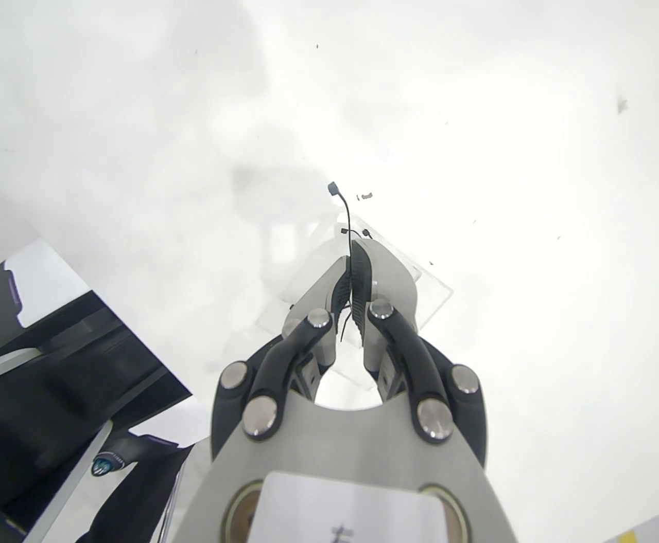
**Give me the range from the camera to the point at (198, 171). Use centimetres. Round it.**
16

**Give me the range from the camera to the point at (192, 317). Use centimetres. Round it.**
18

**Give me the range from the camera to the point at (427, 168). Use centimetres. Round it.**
17

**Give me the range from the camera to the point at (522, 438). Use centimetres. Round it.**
24

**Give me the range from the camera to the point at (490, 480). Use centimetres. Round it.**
25

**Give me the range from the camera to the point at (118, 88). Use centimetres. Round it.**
15

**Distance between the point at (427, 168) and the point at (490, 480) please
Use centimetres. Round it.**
33

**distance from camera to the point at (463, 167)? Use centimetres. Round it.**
17

